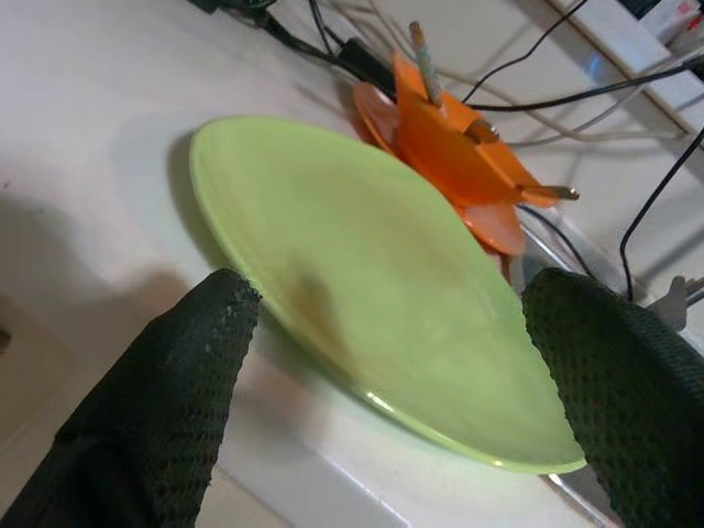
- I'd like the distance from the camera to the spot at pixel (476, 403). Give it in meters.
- Roughly 0.203 m.
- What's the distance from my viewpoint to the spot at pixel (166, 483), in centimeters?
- Roughly 6.1 cm.
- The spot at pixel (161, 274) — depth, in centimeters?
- Roughly 15.5 cm.
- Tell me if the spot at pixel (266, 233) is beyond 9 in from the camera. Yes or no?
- No.
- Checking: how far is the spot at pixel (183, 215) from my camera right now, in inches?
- Roughly 7.1 in.
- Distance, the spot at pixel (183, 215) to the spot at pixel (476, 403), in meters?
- Roughly 0.153 m.
